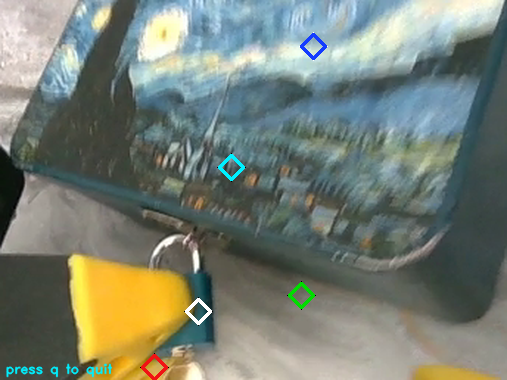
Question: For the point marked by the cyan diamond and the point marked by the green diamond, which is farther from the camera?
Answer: I'd go with the point marked by the green diamond.

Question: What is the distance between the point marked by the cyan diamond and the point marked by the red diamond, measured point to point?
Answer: They're about 7.4 cm apart.

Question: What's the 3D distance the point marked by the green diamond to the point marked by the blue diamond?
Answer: About 9.8 cm apart.

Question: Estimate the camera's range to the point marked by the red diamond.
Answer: Depth: 18.9 cm.

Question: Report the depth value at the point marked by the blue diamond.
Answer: That's 16.8 cm.

